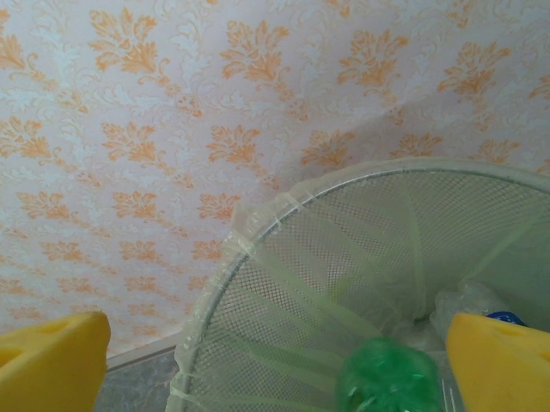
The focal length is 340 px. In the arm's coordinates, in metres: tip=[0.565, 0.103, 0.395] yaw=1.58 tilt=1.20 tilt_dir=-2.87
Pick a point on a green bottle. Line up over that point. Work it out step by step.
Green bottle: pixel (387, 377)
Going straight down, the gripper lands at: (425, 397)
Error right in the image ≈ -0.018 m
Error up in the image ≈ 0.011 m
Image right, in the arm's axes = (cos(yaw), sin(yaw)) = (cos(1.58), sin(1.58)) = (-0.009, 1.000)
Image up, in the arm's axes = (-sin(yaw), cos(yaw)) = (-1.000, -0.009)
Move = error right × image right + error up × image up = -0.018 × (-0.009, 1.000) + 0.011 × (-1.000, -0.009) = (-0.011, -0.018) m
New position = tip + move = (0.565, 0.103) + (-0.011, -0.018) = (0.554, 0.085) m
Length of the move = √((-0.011)² + (-0.018)²) = 0.021 m
Already lined up (within 0.02 m)? 0.021 ≥ 0.02, so no
